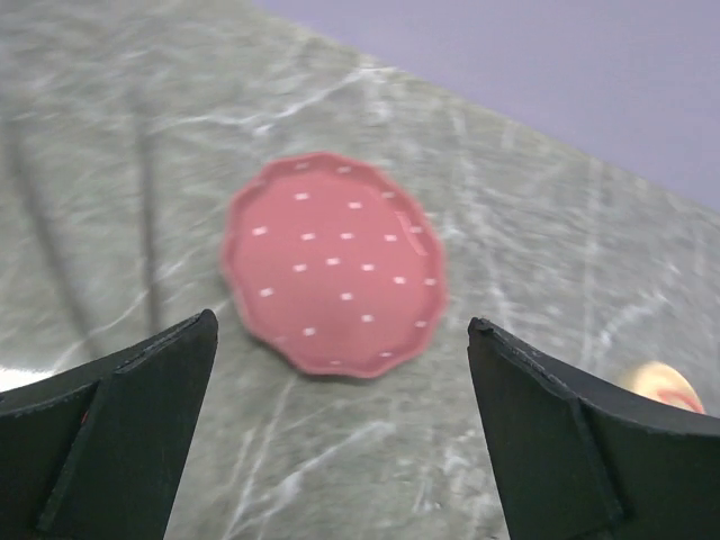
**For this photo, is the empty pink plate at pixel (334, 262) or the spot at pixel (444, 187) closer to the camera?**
the empty pink plate at pixel (334, 262)

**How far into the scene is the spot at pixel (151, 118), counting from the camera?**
14 inches

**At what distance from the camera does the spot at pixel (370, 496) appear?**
13 inches

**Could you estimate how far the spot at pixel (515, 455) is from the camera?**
4 inches

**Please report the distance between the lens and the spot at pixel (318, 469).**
12 inches

